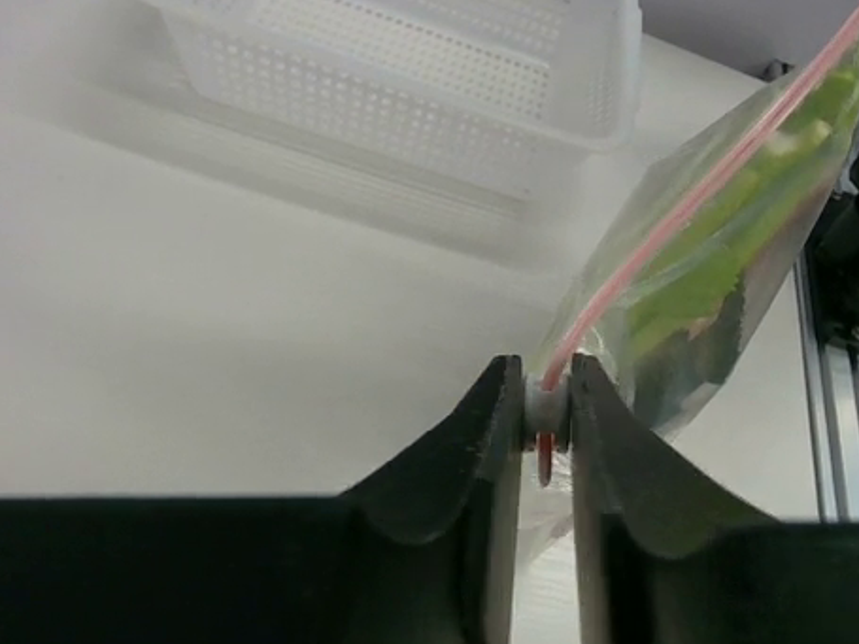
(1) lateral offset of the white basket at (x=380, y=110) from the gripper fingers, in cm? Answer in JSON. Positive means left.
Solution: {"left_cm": 11.3}
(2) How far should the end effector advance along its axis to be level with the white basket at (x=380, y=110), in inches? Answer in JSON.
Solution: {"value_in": 13.1}
